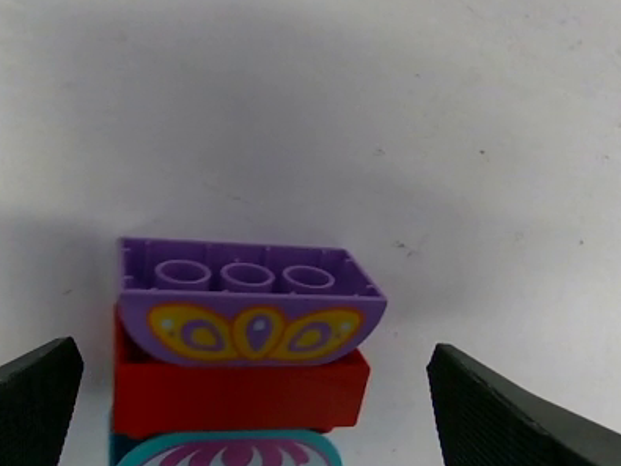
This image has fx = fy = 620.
**Tell me which of point x=159, y=405 and point x=576, y=331 sits nearer to the lens.
1: point x=159, y=405
2: point x=576, y=331**
1

**How far is point x=85, y=57 from where the picture was taken?
1: 8.1 centimeters
2: 14.0 centimeters
3: 4.6 centimeters
4: 2.7 centimeters**
2

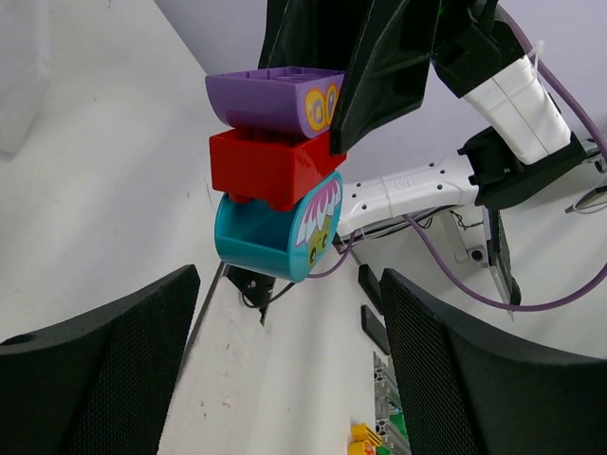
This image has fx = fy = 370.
**Tell me which of point x=86, y=282 and point x=143, y=403 sits nearer to the lens.
1: point x=143, y=403
2: point x=86, y=282**
1

**How far is point x=439, y=68 from where the picture was taken?
1: 28.2 centimeters
2: 44.0 centimeters**
1

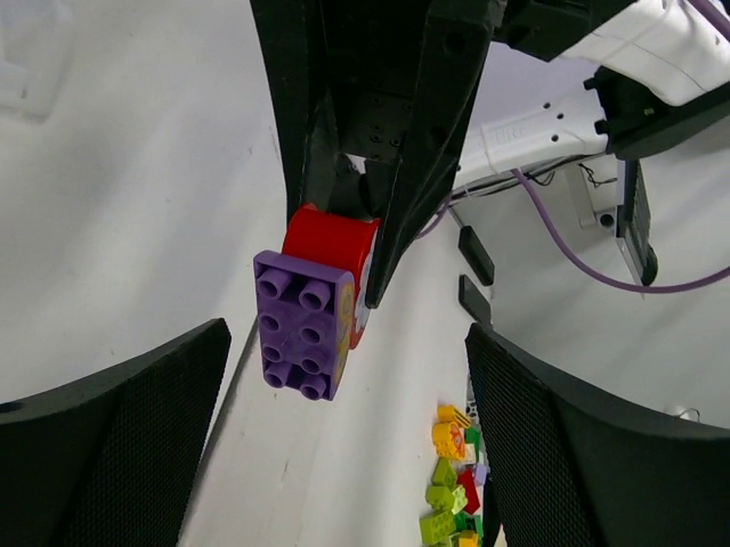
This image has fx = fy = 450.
**Tell me which of point x=276, y=192 and point x=688, y=305 sits nearer to the lens.
1: point x=688, y=305
2: point x=276, y=192**
2

**How far is point x=351, y=128 from where the picture was taken?
1: 56.3 centimeters
2: 34.6 centimeters
3: 21.3 centimeters**
3

